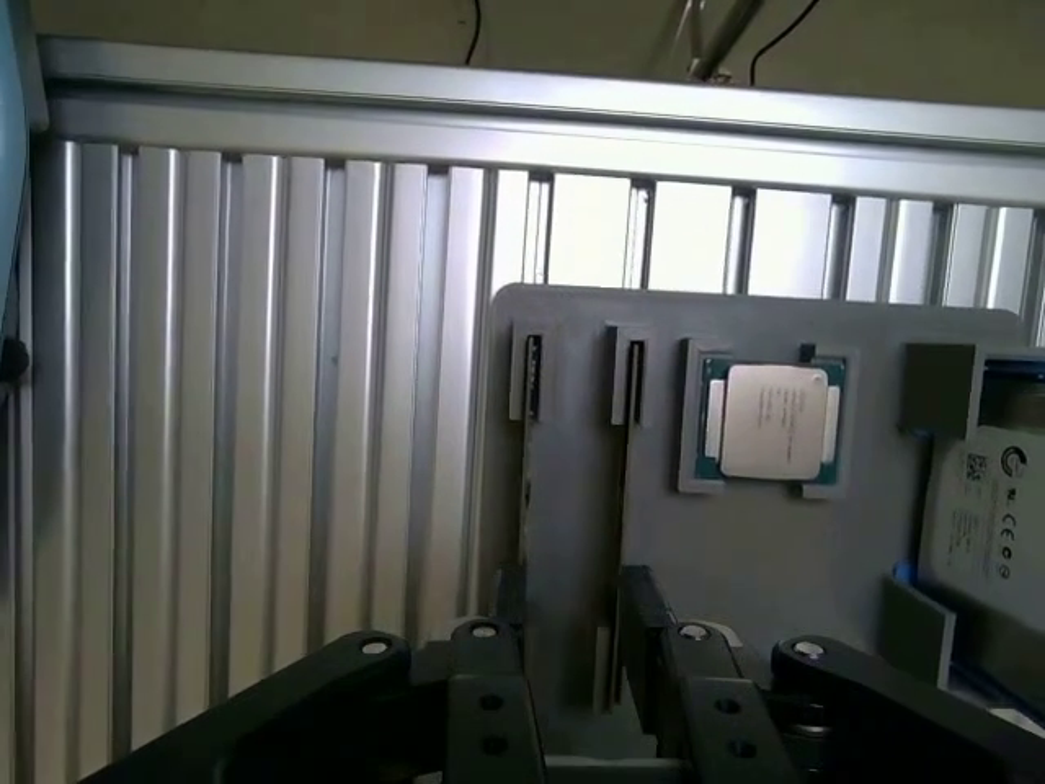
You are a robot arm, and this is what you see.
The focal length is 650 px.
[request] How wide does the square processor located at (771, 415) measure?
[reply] around 5.0 cm
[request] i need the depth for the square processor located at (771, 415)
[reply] around 23.5 cm
